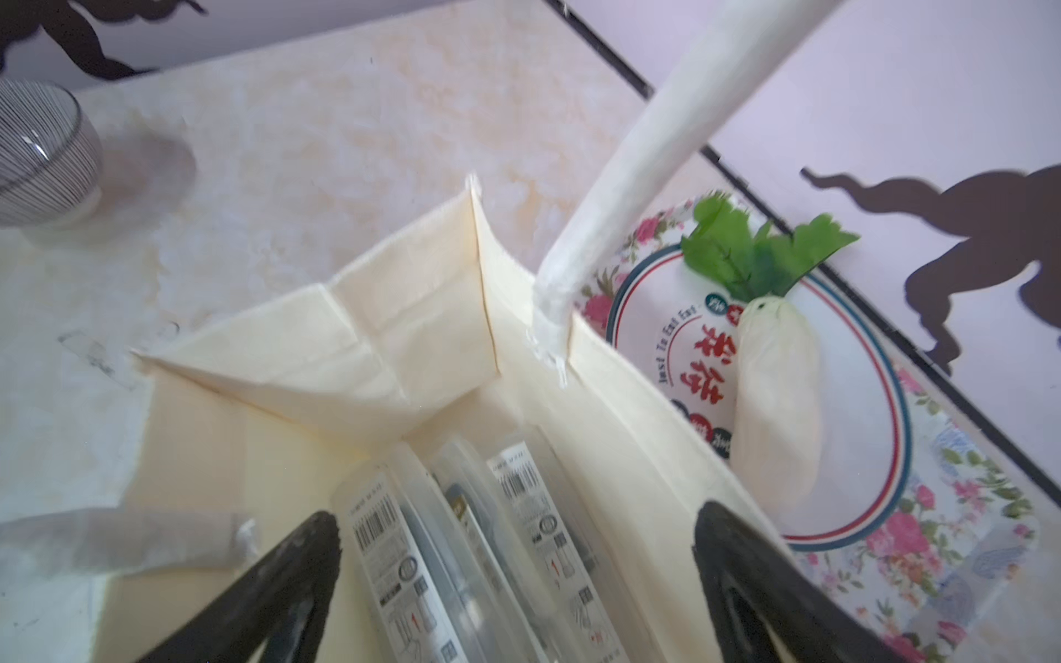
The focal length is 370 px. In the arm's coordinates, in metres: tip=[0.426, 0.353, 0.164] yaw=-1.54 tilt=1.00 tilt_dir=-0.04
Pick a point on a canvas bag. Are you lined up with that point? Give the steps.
Canvas bag: pixel (432, 343)
Going straight down, the gripper lands at: (493, 545)
Gap right in the image ≈ -0.036 m
Gap up in the image ≈ 0.075 m
Image right, in the arm's axes = (cos(yaw), sin(yaw)) = (cos(-1.54), sin(-1.54)) = (0.031, -1.000)
Image up, in the arm's axes = (-sin(yaw), cos(yaw)) = (1.000, 0.031)
Move = gap right * image right + gap up * image up = -0.036 * (0.031, -1.000) + 0.075 * (1.000, 0.031) = (0.074, 0.038) m
New position = tip + move = (0.426, 0.353) + (0.074, 0.038) = (0.500, 0.391) m
Distance to move = sqrt(0.074^2 + 0.038^2) = 0.083 m
Lined up (within 0.02 m)? 0.083 >= 0.02, so no
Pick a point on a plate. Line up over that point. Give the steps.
Plate: pixel (676, 314)
Going straight down, the gripper lands at: (493, 545)
Gap right in the image ≈ 0.132 m
Gap up in the image ≈ 0.143 m
Image right, in the arm's axes = (cos(yaw), sin(yaw)) = (cos(-1.54), sin(-1.54)) = (0.031, -1.000)
Image up, in the arm's axes = (-sin(yaw), cos(yaw)) = (1.000, 0.031)
Move = gap right * image right + gap up * image up = 0.132 * (0.031, -1.000) + 0.143 * (1.000, 0.031) = (0.147, -0.128) m
New position = tip + move = (0.426, 0.353) + (0.147, -0.128) = (0.573, 0.225) m
Distance to move = sqrt(0.147^2 + (-0.128)^2) = 0.195 m
Already lined up (within 0.02 m)? 0.195 >= 0.02, so no
